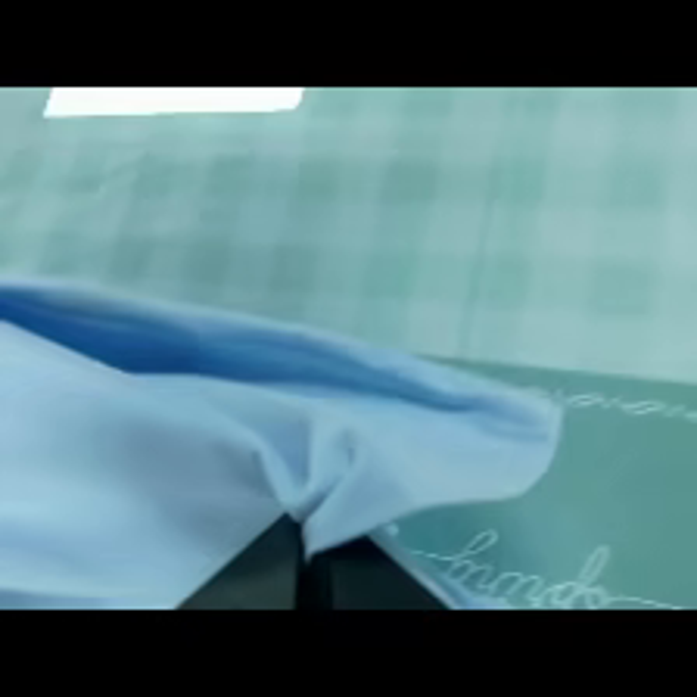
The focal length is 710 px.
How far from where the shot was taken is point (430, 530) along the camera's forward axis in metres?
0.462

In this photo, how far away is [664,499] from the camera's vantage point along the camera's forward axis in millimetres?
416

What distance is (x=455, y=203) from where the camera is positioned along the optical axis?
528 millimetres

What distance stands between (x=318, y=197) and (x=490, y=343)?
188mm

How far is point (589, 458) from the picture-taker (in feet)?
1.434

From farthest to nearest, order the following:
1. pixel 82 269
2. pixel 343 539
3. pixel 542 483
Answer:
pixel 82 269
pixel 542 483
pixel 343 539

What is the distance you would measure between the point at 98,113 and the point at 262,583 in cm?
64.1

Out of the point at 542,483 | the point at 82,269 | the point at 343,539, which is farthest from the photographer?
the point at 82,269

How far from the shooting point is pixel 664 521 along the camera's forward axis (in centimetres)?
41.3

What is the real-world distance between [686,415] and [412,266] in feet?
0.675

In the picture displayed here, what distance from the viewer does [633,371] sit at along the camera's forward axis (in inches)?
17.50

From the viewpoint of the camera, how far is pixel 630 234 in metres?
0.477

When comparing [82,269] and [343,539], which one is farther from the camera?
[82,269]

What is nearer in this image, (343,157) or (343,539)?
(343,539)

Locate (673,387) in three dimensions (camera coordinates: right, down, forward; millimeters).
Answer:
(224, 0, 433)

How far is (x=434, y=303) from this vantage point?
0.507m

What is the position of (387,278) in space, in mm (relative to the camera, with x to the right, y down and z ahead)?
(62, -80, 525)

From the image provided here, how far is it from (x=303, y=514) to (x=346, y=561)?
0.113 feet

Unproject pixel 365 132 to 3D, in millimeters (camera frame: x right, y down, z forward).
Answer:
(51, -205, 572)

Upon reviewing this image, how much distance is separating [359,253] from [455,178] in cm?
9.0

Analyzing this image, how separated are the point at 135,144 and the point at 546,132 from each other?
358mm

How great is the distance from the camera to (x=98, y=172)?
664mm
